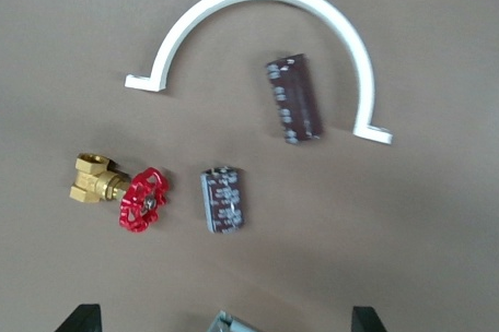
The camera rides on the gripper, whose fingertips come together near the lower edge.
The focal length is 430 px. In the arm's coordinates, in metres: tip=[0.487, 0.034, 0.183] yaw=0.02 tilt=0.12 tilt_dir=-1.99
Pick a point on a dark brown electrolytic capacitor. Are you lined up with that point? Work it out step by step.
Dark brown electrolytic capacitor: at (289, 78)
Where the gripper would land: (252, 199)
Gap right in the image ≈ 0.030 m
Gap up in the image ≈ 0.097 m
Image right, in the arm's axes = (cos(yaw), sin(yaw)) = (cos(0.02), sin(0.02)) = (1.000, 0.020)
Image up, in the arm's axes = (-sin(yaw), cos(yaw)) = (-0.020, 1.000)
Move = gap right × image right + gap up × image up = 0.030 × (1.000, 0.020) + 0.097 × (-0.020, 1.000) = (0.028, 0.098) m
Goal = tip + move = (0.487, 0.034) + (0.028, 0.098) = (0.515, 0.132) m
Length of the move = √(0.028² + 0.098²) = 0.102 m
Lined up (within 0.02 m)? 0.102 ≥ 0.02, so no
